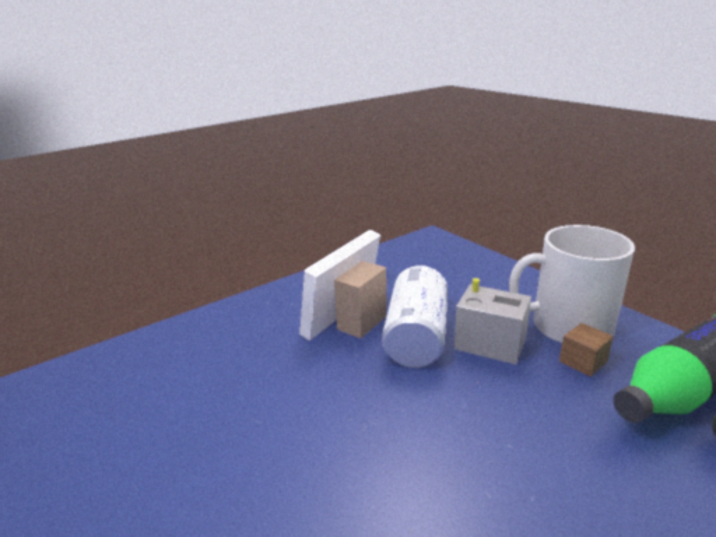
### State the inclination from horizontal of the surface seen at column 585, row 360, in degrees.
90 deg

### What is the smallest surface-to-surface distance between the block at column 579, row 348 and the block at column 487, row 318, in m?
0.041 meters

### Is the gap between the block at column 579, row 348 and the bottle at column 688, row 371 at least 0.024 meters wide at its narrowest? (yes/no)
Yes

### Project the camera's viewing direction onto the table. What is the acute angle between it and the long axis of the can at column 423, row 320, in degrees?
12 deg

